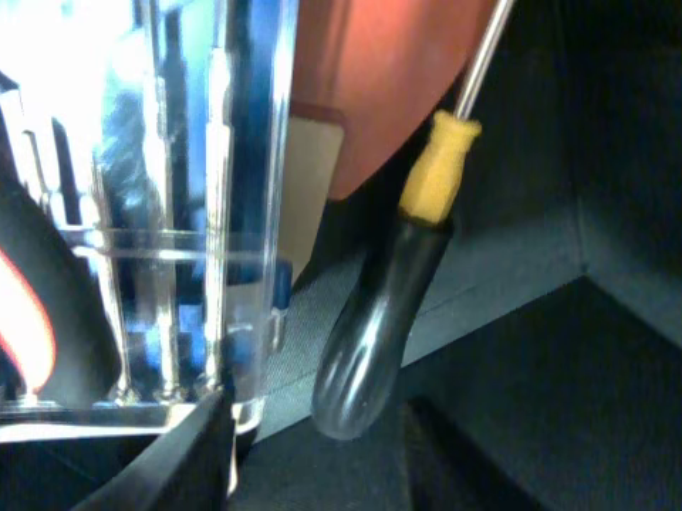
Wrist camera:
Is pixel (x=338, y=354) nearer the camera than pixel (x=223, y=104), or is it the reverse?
pixel (x=223, y=104)
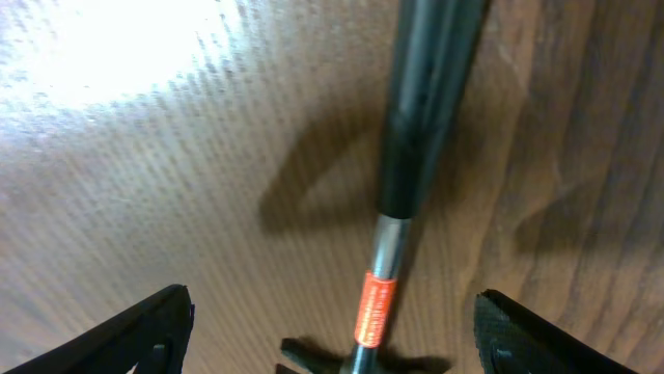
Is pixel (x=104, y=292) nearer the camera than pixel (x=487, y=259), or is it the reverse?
pixel (x=487, y=259)
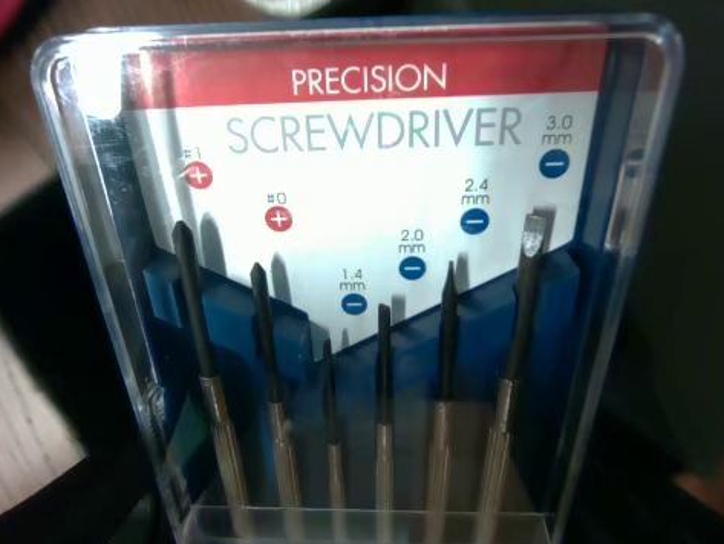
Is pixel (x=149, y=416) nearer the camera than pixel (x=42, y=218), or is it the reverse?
pixel (x=149, y=416)
